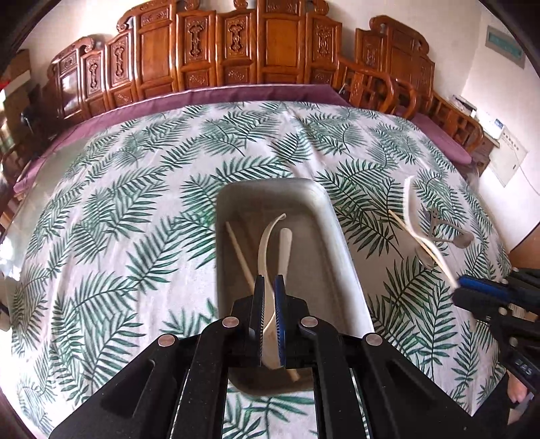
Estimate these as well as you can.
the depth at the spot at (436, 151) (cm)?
45.4 cm

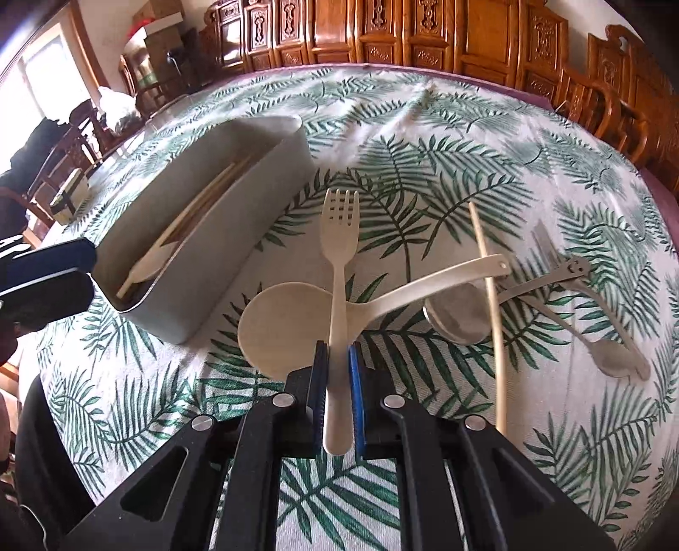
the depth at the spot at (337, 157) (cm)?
23.7 cm

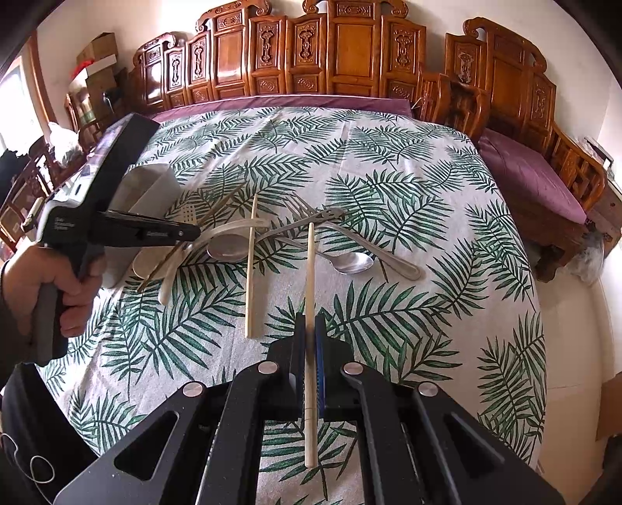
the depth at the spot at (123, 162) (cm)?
12.0 cm

